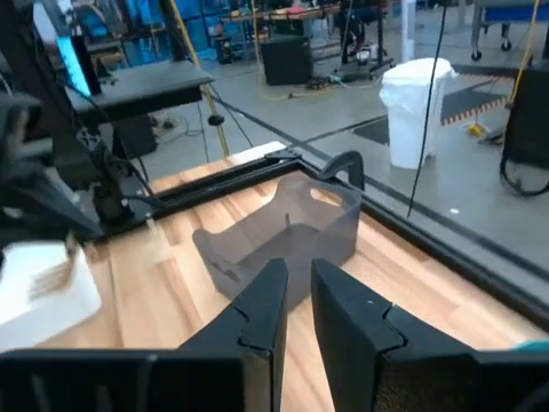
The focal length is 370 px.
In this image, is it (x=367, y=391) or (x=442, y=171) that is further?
(x=442, y=171)

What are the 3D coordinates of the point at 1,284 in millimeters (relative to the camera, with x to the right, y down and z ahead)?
(-385, 111, 510)

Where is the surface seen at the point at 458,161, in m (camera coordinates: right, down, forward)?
(1.190, -0.285, 2.411)

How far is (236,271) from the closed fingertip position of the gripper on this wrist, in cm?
31.4

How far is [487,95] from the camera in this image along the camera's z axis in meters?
3.396

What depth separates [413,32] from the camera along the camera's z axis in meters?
4.454

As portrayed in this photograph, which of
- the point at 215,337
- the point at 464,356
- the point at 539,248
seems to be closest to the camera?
the point at 464,356

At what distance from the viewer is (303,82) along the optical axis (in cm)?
454.1

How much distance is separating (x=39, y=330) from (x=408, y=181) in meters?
2.124

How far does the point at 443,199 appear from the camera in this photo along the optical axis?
2058mm

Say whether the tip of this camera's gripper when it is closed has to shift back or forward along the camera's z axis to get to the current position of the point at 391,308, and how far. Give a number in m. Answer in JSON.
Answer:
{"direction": "back", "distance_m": 0.036}

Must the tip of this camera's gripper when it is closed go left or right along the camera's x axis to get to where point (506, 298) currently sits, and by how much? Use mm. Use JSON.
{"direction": "right", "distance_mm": 241}

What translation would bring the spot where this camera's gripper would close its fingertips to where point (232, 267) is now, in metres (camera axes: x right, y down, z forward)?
(-0.057, 0.052, 0.319)

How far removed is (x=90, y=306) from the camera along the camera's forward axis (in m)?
0.468

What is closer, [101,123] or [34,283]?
[34,283]

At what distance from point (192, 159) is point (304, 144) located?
90.8 centimetres

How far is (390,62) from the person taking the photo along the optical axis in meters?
4.492

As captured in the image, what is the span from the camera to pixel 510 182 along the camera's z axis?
203.1 centimetres

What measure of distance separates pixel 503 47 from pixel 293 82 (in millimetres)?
2490

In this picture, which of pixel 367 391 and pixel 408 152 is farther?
pixel 408 152

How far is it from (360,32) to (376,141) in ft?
7.648

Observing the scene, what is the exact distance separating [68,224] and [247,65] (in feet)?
18.758

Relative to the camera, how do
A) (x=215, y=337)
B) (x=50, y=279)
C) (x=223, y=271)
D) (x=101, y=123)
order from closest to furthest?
(x=215, y=337) < (x=223, y=271) < (x=50, y=279) < (x=101, y=123)

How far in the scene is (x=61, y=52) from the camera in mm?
1014

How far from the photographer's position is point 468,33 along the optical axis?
4.963 metres

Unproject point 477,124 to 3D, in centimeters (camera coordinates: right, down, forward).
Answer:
(157.0, -63.2, 287.6)

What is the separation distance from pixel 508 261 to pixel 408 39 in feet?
12.064
